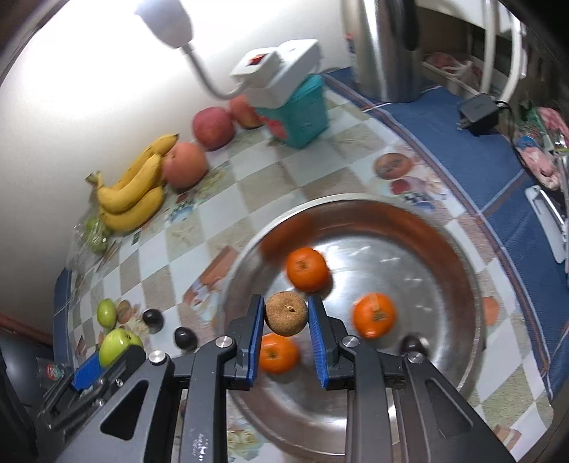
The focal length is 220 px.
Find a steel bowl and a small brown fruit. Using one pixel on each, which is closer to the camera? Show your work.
Steel bowl: pixel (376, 243), depth ≈ 19.8 cm
Small brown fruit: pixel (285, 309), depth ≈ 11.3 cm
Compare the depths: 11.3 < 19.8
Closer to the camera: small brown fruit
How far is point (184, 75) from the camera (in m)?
0.276
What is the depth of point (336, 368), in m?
0.068
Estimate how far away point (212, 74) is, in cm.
29.4
